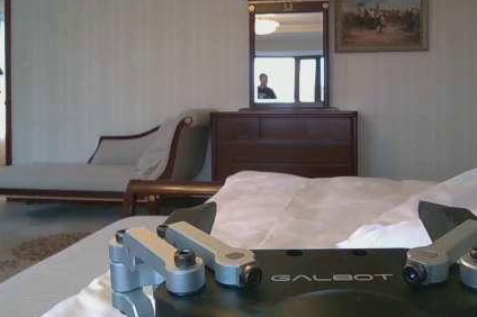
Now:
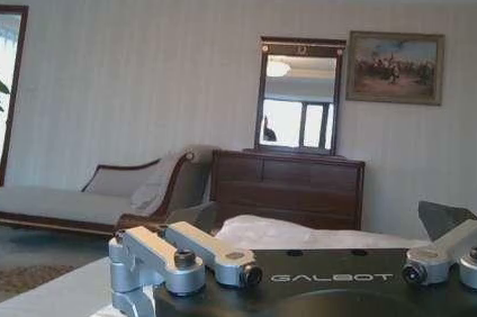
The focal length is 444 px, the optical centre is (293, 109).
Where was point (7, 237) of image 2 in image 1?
[23, 212]
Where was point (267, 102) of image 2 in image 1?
[259, 61]
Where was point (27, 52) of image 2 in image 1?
[15, 31]
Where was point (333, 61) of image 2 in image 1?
[320, 15]
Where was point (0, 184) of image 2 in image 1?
[8, 163]
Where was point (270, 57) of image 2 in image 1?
[257, 16]
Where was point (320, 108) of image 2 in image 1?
[312, 61]
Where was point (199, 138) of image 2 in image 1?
[196, 102]
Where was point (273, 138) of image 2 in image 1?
[268, 95]
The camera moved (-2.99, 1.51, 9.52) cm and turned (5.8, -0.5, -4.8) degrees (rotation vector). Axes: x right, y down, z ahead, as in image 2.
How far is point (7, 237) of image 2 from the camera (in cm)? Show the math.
Match in image 1: (23, 212)
Lens distortion: small
With the camera's turn undone = (23, 212) rotated by (-5.8, 0.5, 4.8) degrees = (11, 236)
Shift in x = 11 - 7 = 4 px, too small to triangulate
Depth by eye: about 357.5 cm
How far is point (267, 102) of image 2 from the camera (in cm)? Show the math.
Match in image 1: (259, 61)
Lens distortion: small
With the camera's turn undone = (259, 61) rotated by (-5.8, 0.5, 4.8) degrees = (265, 104)
Shift in x = 265 - 267 = -2 px, too small to triangulate
Depth by eye: about 382.9 cm
